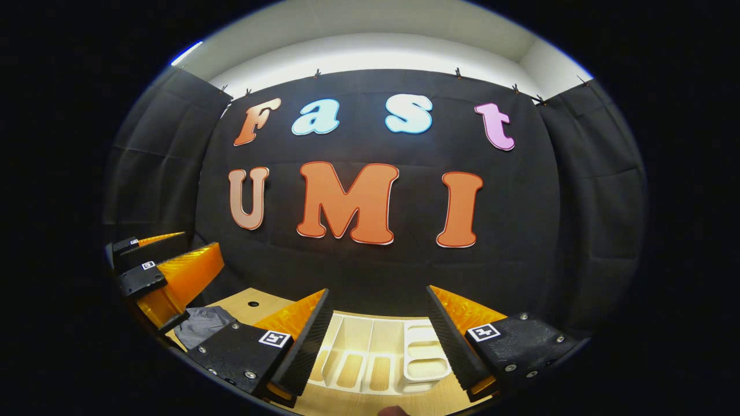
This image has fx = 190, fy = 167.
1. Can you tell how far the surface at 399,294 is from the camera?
65.6 centimetres
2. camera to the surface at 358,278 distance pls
66.9 centimetres
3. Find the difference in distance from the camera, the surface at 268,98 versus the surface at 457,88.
9.4 centimetres
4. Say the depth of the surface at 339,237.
65.3 centimetres
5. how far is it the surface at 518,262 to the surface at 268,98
151.0 centimetres
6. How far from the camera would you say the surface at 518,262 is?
57.4 centimetres
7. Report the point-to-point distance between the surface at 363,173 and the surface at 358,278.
44.3 centimetres
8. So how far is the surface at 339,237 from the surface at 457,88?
91.4 centimetres
